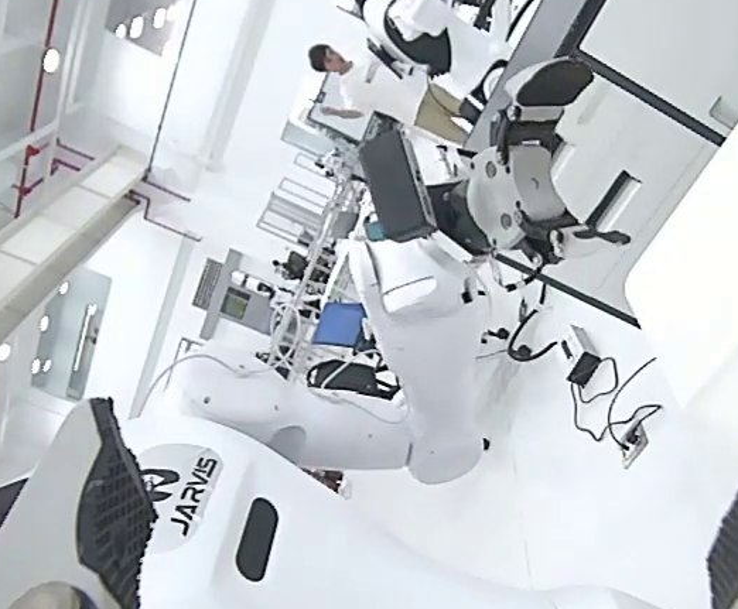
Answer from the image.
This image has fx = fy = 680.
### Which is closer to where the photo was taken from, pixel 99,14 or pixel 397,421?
pixel 397,421

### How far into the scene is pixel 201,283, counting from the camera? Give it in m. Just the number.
5.83

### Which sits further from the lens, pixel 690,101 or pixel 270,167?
pixel 270,167

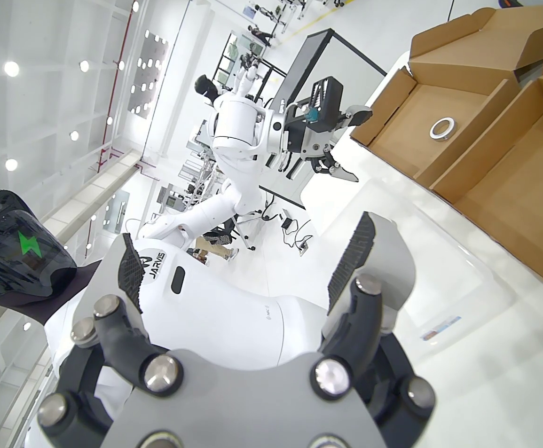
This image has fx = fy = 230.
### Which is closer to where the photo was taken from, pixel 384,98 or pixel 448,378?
pixel 448,378

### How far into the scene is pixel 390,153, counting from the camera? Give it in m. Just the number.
0.62

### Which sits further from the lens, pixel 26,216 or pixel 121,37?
pixel 121,37

